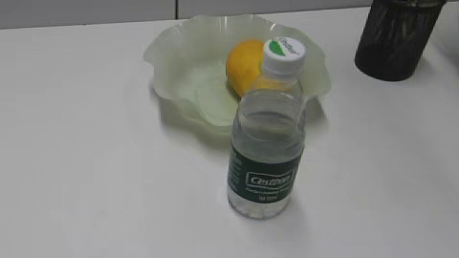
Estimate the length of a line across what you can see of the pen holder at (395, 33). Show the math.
Physical size ≈ 7.4 cm
Opposite edges: (367, 19), (427, 38)
Apparent size = √((427 - 367)² + (38 - 19)²) = 63 px
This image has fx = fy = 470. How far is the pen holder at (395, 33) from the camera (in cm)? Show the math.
Depth = focal length × physical size / apparent size = 470 × 7.4 / 63 = 55.2 cm
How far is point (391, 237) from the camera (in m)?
0.43
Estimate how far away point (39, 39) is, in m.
0.65
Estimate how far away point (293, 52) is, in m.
0.34
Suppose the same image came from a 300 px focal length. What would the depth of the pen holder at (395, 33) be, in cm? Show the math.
Depth = focal length × physical size / apparent size = 300 × 7.4 / 63 = 35.2 cm
